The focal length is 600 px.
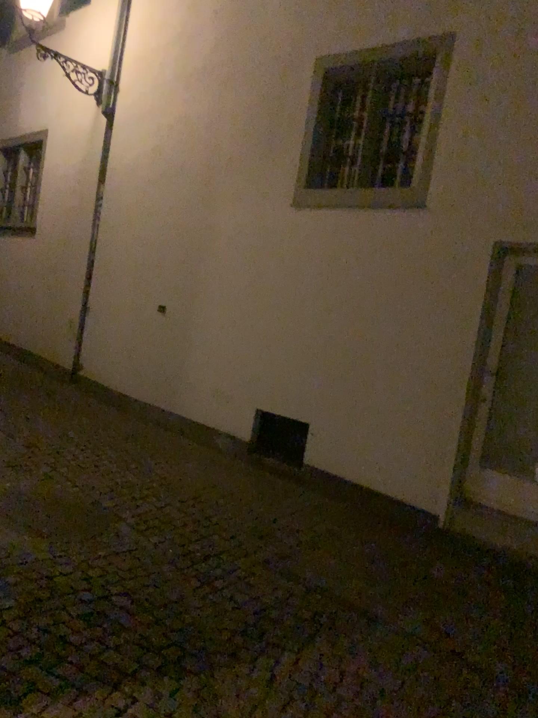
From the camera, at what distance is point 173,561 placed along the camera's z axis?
3502mm

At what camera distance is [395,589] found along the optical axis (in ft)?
11.4

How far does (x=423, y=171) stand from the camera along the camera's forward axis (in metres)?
4.48

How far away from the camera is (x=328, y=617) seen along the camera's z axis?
312cm

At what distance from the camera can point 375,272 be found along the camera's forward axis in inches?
185

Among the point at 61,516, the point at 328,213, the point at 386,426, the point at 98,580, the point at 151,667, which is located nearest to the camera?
the point at 151,667

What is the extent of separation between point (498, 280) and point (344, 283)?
1.21 metres

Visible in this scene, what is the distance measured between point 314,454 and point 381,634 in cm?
207

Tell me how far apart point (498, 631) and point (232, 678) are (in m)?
1.51

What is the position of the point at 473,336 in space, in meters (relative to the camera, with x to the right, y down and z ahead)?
(1.47, -0.10, 4.27)

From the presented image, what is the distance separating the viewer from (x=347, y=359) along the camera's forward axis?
190 inches

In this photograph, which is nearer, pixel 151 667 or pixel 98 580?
pixel 151 667

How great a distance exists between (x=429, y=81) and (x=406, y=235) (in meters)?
1.21

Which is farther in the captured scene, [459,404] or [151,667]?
[459,404]

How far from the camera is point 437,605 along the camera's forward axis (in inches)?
131

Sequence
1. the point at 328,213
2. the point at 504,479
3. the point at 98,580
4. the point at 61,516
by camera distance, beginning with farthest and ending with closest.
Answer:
the point at 328,213 → the point at 504,479 → the point at 61,516 → the point at 98,580

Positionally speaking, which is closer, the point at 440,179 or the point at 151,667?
the point at 151,667

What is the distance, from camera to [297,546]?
12.7ft

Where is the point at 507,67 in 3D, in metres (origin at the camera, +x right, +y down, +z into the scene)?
(1.66, -1.97, 4.14)

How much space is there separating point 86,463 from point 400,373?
104 inches

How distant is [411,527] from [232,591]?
1632 mm

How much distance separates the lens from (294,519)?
4.31 metres

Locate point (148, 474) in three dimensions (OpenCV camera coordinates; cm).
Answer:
(-98, 101, 488)
